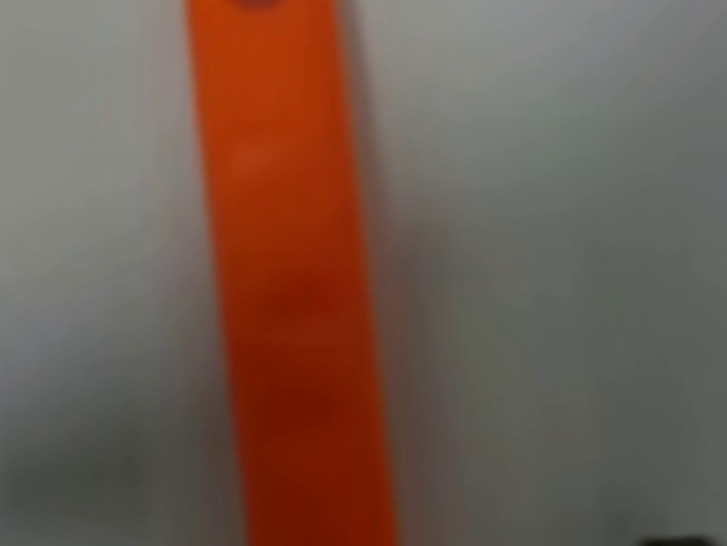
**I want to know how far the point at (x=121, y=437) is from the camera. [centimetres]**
Somewhere near 13.3 cm.

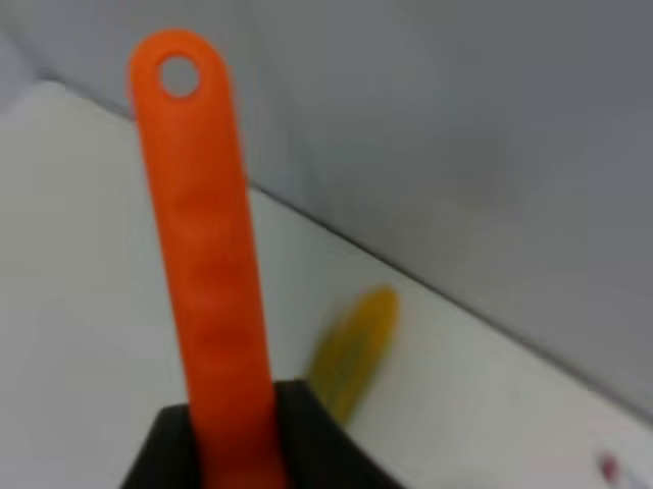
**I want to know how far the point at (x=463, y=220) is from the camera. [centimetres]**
Somewhere near 39.3 cm.

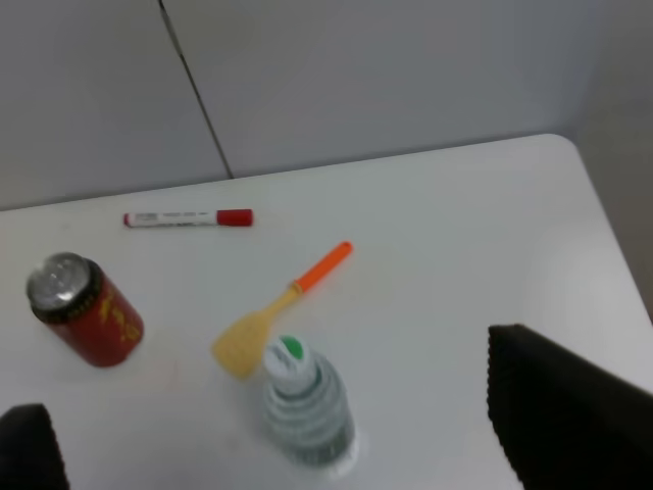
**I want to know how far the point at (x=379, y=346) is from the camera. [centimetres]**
Somewhere near 57.7 cm.

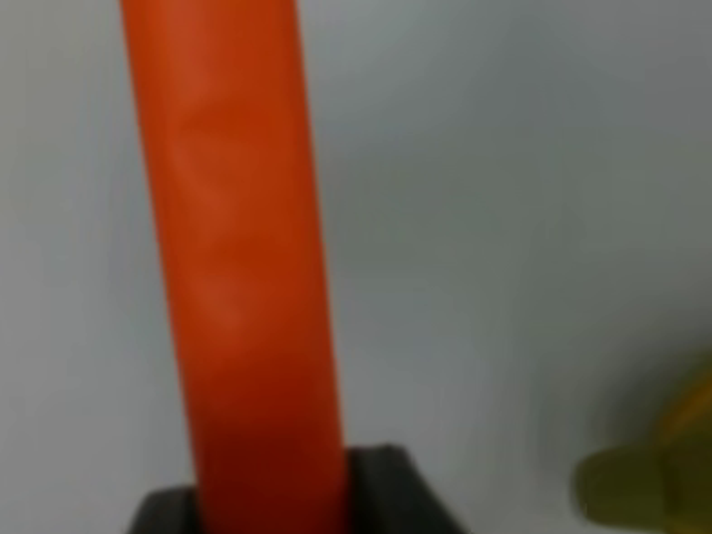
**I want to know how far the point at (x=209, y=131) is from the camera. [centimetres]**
Somewhere near 10.3 cm.

